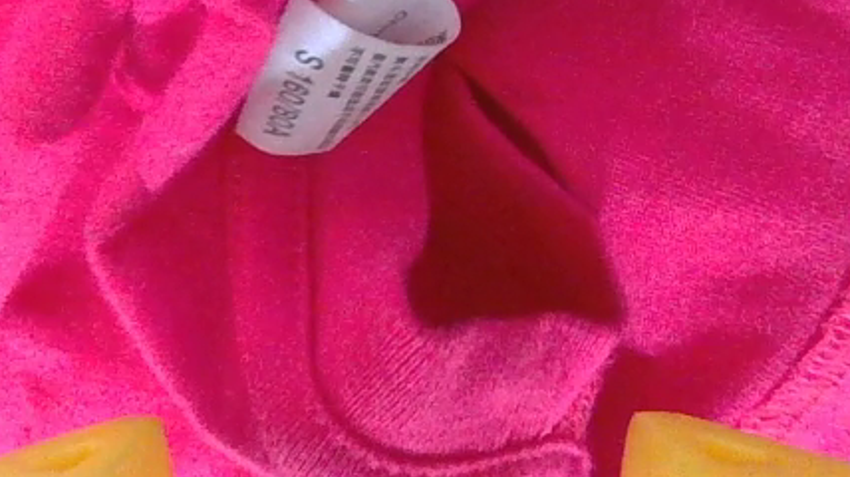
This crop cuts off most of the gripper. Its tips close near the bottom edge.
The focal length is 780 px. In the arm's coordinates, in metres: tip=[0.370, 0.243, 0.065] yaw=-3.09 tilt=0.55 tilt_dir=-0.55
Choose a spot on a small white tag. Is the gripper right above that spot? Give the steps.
Small white tag: pixel (346, 54)
Spot straight below the gripper: (394, 456)
Error right in the picture ≈ -0.007 m
Error up in the picture ≈ 0.047 m
Picture right, in the arm's axes = (cos(yaw), sin(yaw)) = (cos(-3.09), sin(-3.09)) = (-0.999, -0.052)
Picture up, in the arm's axes = (-sin(yaw), cos(yaw)) = (0.052, -0.999)
Move = error right · picture right + error up · picture up = -0.007 · (-0.999, -0.052) + 0.047 · (0.052, -0.999) = (0.009, -0.047) m
New position = tip + move = (0.370, 0.243) + (0.009, -0.047) = (0.379, 0.196) m
Length of the move = √(0.009² + (-0.047)²) = 0.048 m
Lined up (within 0.02 m)? 0.048 ≥ 0.02, so no
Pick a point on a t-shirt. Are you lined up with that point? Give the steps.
T-shirt: pixel (451, 378)
Spot straight below the gripper: (394, 456)
Error right in the picture ≈ 0.008 m
Error up in the picture ≈ 0.012 m
Picture right, in the arm's axes = (cos(yaw), sin(yaw)) = (cos(-3.09), sin(-3.09)) = (-0.999, -0.052)
Picture up, in the arm's axes = (-sin(yaw), cos(yaw)) = (0.052, -0.999)
Move = error right · picture right + error up · picture up = 0.008 · (-0.999, -0.052) + 0.012 · (0.052, -0.999) = (-0.007, -0.012) m
New position = tip + move = (0.370, 0.243) + (-0.007, -0.012) = (0.363, 0.231) m
Length of the move = √((-0.007)² + (-0.012)²) = 0.014 m
Lined up (within 0.02 m)? 0.014 < 0.02, so yes
